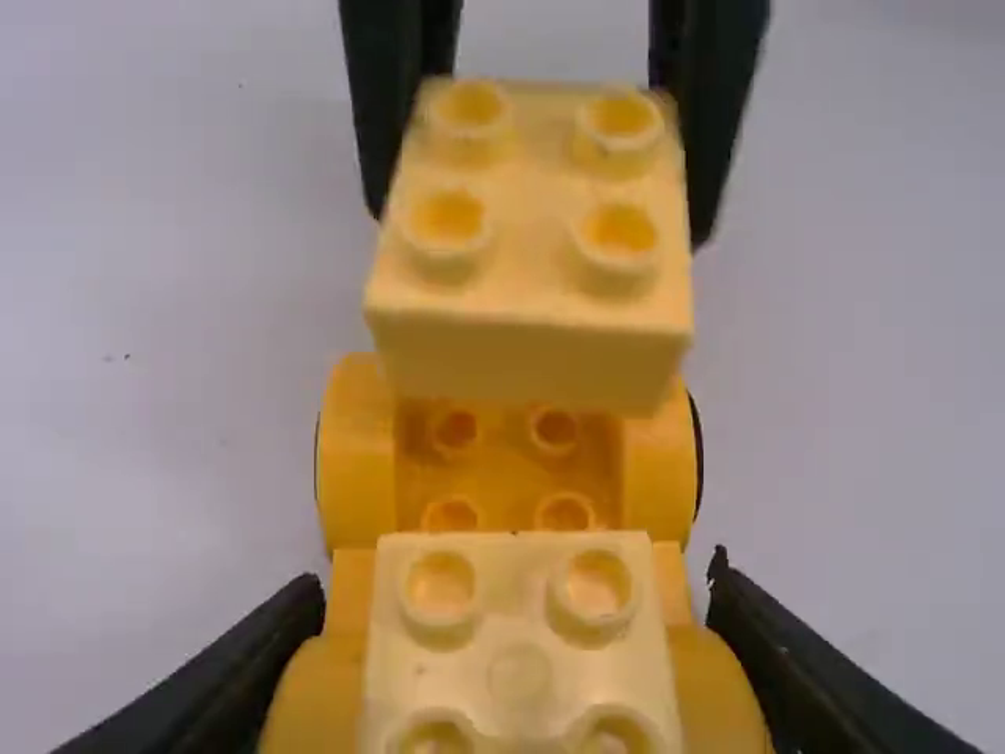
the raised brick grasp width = 3.3cm
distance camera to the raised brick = 6.4cm
